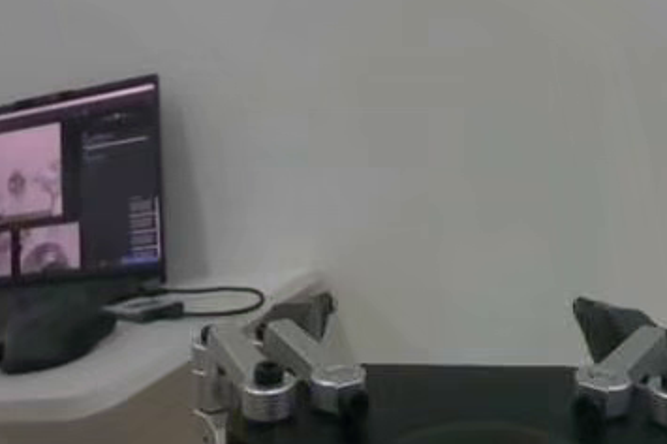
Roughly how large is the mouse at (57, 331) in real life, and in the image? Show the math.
Actual size ≈ 8.5 cm
Edges: (1, 350), (110, 314)
Apparent size = √((110 − 1)² + (350 − 314)²) = 115 px
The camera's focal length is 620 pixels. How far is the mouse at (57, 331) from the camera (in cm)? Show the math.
Distance from the camera = focal length × actual size / apparent size = 620 × 8.5 / 115 = 45.8 cm
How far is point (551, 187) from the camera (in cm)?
64.5
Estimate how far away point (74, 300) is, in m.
0.631
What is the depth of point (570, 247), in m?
0.640
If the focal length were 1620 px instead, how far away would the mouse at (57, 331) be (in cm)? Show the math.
Distance from the camera = focal length × actual size / apparent size = 1620 × 8.5 / 115 = 119.7 cm
